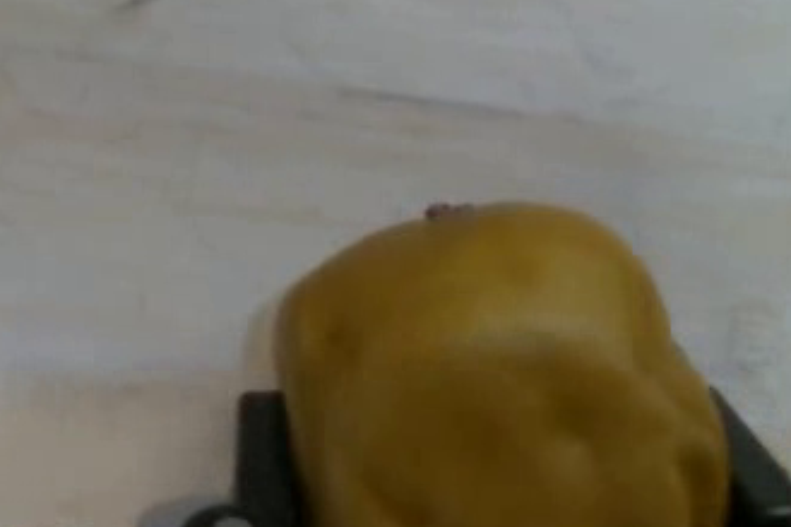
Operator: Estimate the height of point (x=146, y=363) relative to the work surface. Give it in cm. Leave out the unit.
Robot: 0.0
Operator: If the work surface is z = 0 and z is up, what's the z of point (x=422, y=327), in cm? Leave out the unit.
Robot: 6.9
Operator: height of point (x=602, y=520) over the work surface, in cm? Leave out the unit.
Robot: 7.3
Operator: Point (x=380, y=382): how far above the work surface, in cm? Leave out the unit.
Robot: 6.9
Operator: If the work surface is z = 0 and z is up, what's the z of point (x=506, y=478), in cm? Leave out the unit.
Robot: 7.3
